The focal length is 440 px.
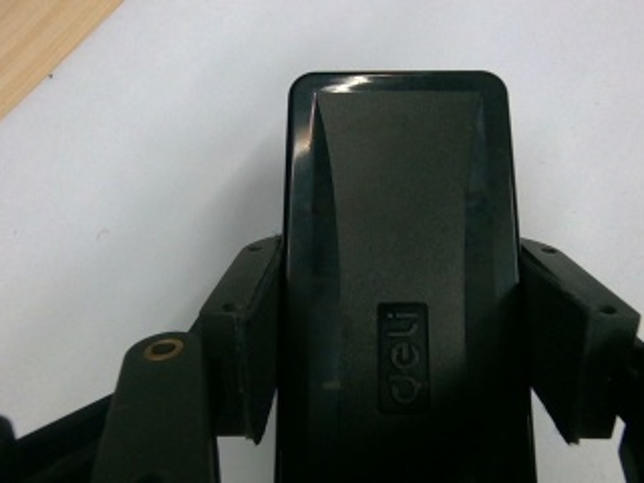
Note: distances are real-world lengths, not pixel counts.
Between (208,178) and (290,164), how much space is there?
0.073 meters

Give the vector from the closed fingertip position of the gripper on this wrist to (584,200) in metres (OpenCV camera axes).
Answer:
(0.065, -0.021, 0.020)

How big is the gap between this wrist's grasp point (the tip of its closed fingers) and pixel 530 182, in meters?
0.061

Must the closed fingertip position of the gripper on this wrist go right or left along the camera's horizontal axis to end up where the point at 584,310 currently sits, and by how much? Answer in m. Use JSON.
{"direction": "right", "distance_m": 0.020}

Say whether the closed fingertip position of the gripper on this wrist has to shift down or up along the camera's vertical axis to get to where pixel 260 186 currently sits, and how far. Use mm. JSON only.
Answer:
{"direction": "up", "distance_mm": 26}

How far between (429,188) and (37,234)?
0.456 feet

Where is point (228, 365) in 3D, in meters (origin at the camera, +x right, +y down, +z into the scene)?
(-0.014, 0.019, 0.067)

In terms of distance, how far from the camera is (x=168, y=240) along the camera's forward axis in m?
0.149

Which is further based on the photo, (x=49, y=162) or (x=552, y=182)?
(x=49, y=162)

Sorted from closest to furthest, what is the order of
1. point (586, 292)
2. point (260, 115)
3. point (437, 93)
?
point (586, 292), point (437, 93), point (260, 115)

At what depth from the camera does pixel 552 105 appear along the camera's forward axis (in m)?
0.143

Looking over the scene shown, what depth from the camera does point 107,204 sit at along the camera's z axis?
6.15 inches

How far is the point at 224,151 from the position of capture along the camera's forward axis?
0.509ft

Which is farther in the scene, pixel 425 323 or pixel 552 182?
pixel 552 182

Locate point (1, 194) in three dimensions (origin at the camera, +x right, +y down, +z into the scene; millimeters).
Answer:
(-113, -17, 164)

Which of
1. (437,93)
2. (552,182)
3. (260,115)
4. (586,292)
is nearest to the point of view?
(586,292)

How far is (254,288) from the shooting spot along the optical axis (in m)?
0.074

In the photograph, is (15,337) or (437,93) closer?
(437,93)

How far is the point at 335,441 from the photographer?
7.3 cm

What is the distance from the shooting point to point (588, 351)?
61mm

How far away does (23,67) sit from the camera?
17.9cm

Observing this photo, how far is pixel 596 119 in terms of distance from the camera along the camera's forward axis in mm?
139

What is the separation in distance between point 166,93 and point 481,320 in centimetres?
14.1

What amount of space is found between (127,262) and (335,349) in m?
0.098

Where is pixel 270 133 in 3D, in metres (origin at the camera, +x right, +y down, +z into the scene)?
(-0.018, -0.038, 0.155)

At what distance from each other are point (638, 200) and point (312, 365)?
0.120m

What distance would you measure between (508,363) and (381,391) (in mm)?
23
